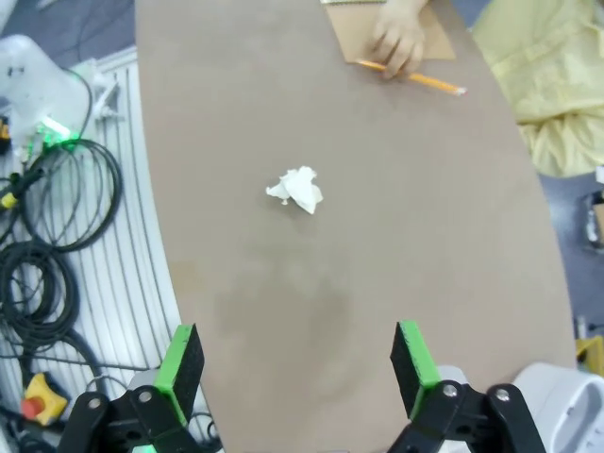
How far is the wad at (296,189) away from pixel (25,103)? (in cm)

51.6 cm

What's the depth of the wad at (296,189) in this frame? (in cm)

41.1 cm

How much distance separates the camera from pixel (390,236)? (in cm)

45.0 cm

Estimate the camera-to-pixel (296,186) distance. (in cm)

41.2 cm

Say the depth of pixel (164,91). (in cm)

46.1 cm

